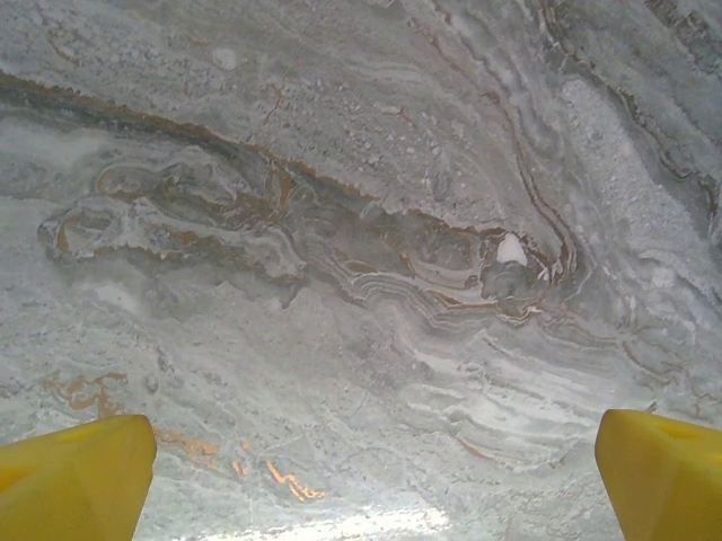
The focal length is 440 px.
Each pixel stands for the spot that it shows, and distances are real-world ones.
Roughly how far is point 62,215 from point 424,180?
0.542ft

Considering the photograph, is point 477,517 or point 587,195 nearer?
point 477,517

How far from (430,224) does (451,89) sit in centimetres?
7.9

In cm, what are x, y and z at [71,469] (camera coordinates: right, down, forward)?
(-4.7, 3.2, 7.0)

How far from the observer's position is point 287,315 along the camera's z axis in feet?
0.664

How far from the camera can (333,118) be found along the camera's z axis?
0.716ft

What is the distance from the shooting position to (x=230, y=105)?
0.200 m

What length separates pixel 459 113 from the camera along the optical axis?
0.248m

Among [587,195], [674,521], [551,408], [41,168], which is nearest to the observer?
[674,521]

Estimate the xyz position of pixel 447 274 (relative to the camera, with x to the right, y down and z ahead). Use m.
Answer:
(0.043, 0.002, 0.237)

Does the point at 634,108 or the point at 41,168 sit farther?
the point at 634,108

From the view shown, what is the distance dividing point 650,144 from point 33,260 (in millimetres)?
367

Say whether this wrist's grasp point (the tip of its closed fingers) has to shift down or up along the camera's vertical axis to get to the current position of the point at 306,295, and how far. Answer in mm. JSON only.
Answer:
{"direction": "up", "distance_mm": 24}

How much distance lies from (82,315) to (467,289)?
180 millimetres

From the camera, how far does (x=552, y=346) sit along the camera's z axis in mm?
261

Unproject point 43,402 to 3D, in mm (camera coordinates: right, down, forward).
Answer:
(-121, 50, 164)

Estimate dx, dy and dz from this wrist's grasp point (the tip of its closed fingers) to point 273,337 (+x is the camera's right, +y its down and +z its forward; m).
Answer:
(-0.043, -0.005, 0.106)

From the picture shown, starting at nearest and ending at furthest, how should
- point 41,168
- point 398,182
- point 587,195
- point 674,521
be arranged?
1. point 674,521
2. point 41,168
3. point 398,182
4. point 587,195

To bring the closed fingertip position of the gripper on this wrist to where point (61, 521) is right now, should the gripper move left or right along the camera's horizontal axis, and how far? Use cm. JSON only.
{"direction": "left", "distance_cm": 4.9}

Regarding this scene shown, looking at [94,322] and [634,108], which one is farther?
[634,108]

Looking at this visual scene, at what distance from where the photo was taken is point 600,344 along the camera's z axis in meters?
0.276

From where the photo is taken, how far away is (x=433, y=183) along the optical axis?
23.8cm

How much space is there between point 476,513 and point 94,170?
245 millimetres

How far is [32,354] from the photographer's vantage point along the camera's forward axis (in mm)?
164

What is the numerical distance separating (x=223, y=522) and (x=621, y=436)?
166mm

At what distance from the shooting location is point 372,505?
0.211 metres

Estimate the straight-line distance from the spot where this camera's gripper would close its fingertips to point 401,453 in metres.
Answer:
0.138
